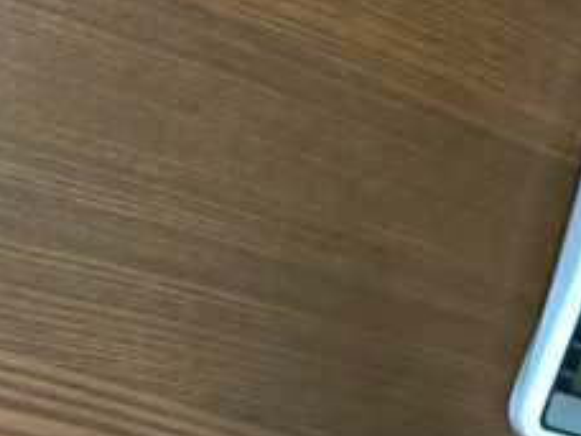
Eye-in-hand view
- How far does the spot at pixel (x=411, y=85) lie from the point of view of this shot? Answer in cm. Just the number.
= 28.2
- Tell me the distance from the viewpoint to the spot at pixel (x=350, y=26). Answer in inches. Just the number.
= 10.8
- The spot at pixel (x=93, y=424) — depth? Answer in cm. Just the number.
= 24.4
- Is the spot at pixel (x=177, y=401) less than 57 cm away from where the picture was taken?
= Yep
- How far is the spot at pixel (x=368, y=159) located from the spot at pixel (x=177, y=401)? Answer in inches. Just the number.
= 3.9
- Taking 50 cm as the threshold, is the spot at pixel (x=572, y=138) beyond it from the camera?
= Nope
